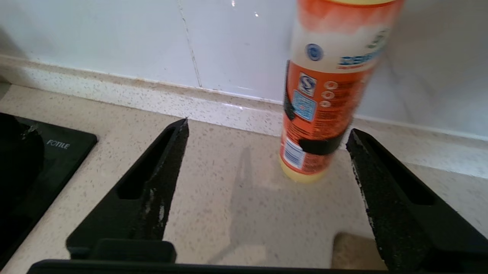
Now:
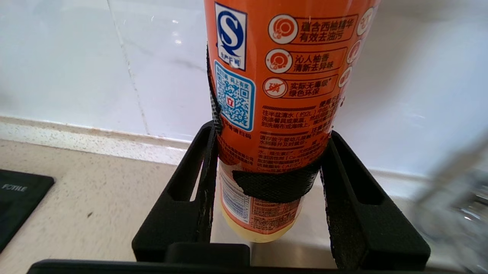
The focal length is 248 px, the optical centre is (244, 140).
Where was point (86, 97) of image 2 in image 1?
[125, 35]
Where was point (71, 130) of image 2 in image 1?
[113, 81]
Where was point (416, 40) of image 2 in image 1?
out of view
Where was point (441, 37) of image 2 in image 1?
out of view
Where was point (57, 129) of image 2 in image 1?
[99, 80]
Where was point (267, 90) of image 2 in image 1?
moved
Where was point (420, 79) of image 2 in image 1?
out of view
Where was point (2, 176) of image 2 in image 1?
[48, 131]
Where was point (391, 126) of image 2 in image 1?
out of view
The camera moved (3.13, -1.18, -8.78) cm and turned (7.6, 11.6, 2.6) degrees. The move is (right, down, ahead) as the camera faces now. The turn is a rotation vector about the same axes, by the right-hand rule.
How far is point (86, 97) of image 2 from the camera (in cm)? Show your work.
Match in image 1: (125, 35)
Lens distortion: small
With the camera's turn undone = (125, 35) rotated by (-7.6, -11.6, -2.6) degrees = (59, 68)
Shift in y = 68 − 97 = -29 px
Pixels from centre = 68 − 140 = -72 px
Depth = (focal length × move down − pixels from centre × move ahead) / shift = (248 × (-1.18) − (-72) × (-8.78)) / (-29) = (-292.64 − 632.16) / (-29) = -924.8 / (-29) = 31.9 cm
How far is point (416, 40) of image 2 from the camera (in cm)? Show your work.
Match in image 1: out of view, so can't triangulate
Estimated depth ≈ 21.9 cm
